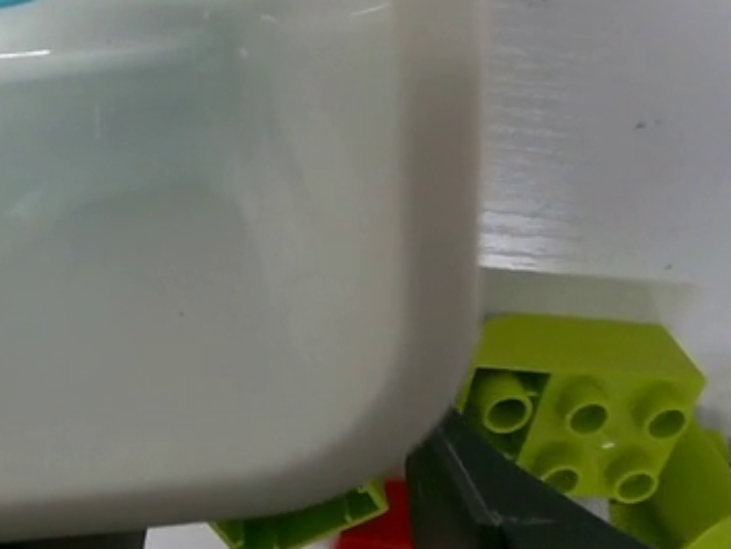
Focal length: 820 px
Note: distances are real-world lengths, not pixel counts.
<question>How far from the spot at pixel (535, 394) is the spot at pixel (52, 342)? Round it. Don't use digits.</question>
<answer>ten centimetres</answer>
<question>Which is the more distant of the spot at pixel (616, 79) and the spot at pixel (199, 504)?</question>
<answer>the spot at pixel (616, 79)</answer>
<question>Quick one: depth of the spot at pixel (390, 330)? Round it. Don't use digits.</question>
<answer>five centimetres</answer>
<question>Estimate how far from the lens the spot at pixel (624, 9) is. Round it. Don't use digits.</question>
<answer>fourteen centimetres</answer>
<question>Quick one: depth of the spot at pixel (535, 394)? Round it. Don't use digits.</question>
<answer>fifteen centimetres</answer>
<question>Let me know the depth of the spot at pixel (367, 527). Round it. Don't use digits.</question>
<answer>sixteen centimetres</answer>
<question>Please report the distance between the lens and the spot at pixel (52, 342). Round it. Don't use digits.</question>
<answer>seven centimetres</answer>
